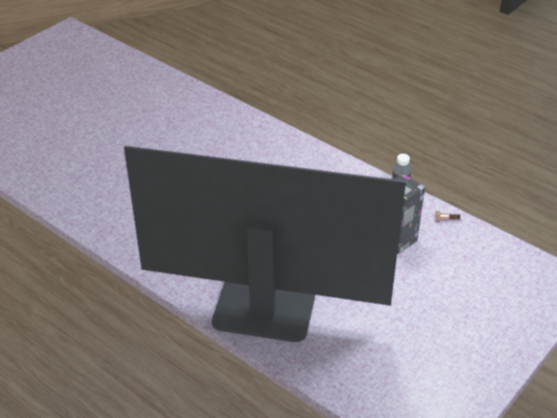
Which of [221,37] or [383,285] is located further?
[221,37]

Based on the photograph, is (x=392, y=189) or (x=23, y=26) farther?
(x=23, y=26)

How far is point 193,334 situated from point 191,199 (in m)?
1.106

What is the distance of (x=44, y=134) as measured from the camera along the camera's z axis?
260.2cm

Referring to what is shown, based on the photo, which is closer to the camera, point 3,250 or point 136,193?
point 136,193

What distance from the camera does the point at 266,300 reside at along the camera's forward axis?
2.034 m

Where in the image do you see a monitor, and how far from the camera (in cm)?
[265,235], 190.2 cm

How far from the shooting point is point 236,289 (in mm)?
2136

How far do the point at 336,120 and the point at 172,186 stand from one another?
6.492 feet

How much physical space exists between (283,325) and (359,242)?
29.3 centimetres

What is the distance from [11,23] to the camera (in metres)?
4.198

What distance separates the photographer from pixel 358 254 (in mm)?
1923

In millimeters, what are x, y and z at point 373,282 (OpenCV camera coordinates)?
(206, 159, 1969)

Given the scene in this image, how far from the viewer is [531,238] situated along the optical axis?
326.5cm

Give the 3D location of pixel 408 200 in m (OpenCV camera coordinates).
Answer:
(0.305, -0.019, 2.130)

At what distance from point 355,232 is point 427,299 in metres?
0.348

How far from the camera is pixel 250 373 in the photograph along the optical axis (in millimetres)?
2815

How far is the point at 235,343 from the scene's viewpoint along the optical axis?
202.8 centimetres
